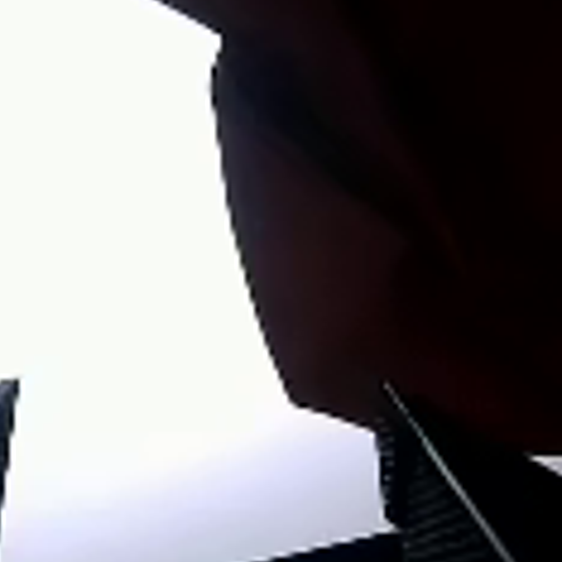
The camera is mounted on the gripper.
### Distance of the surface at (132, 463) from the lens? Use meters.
0.474 meters

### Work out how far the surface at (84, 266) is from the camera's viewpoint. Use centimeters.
44.9 centimeters

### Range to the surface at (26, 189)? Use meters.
0.435 meters

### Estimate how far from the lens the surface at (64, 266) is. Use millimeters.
446 millimeters

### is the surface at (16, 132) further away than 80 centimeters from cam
No

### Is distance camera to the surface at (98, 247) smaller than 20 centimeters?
No

